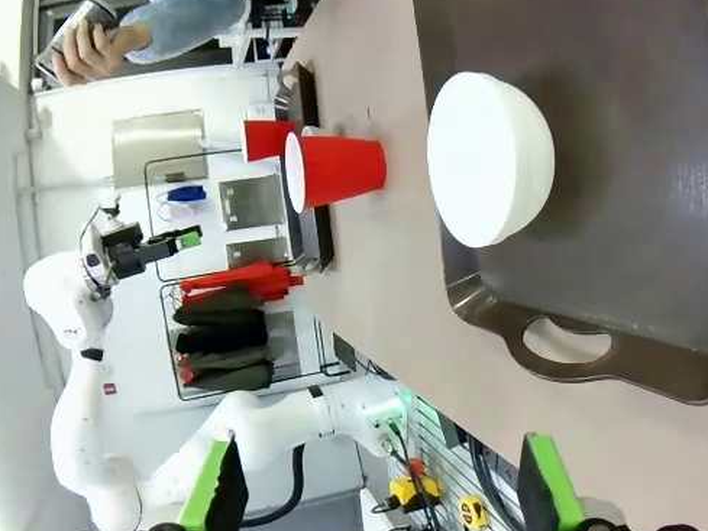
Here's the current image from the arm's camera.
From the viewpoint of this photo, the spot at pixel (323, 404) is 41.8 in away.
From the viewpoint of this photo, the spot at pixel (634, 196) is 10.2 in away.
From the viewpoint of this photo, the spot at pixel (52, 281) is 32.4 in away.
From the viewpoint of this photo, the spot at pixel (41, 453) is 126.4 in away.
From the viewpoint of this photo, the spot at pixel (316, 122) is 35.5 in away.
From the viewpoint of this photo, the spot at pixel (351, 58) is 27.2 in away.
